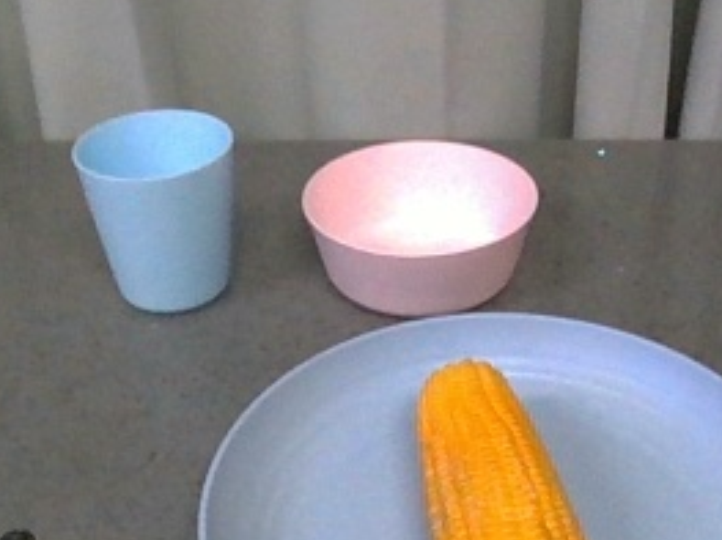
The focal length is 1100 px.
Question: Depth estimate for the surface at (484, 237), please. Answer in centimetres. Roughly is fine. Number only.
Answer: 57

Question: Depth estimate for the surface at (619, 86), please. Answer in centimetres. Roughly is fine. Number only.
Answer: 68

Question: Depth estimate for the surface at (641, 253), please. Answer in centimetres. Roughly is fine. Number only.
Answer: 58

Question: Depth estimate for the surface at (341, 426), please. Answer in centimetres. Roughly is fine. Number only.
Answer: 45

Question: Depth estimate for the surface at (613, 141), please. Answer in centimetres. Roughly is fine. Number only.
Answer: 70

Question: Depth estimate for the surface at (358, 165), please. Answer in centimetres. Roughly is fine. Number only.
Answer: 59

